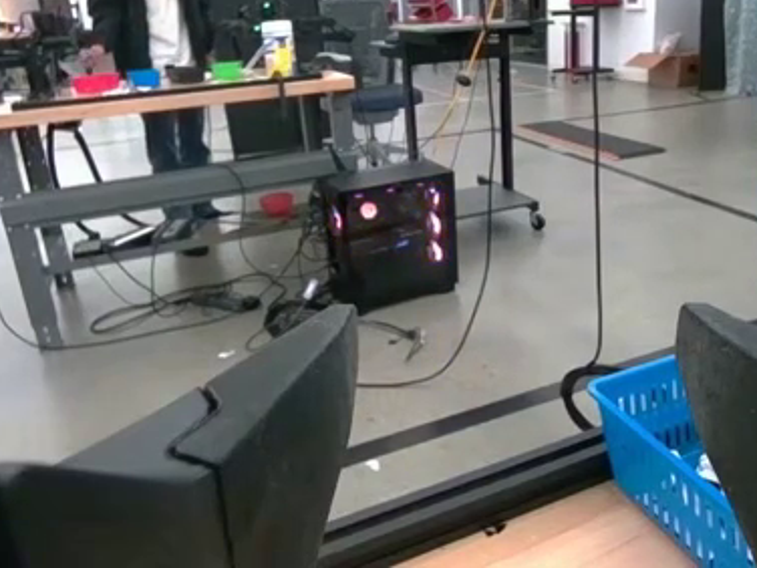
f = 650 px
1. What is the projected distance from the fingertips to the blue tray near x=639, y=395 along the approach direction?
Approx. 19 centimetres.
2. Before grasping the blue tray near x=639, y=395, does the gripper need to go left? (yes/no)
No.
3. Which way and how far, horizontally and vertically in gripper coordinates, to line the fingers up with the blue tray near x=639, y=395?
Right 9 centimetres; down 15 centimetres.
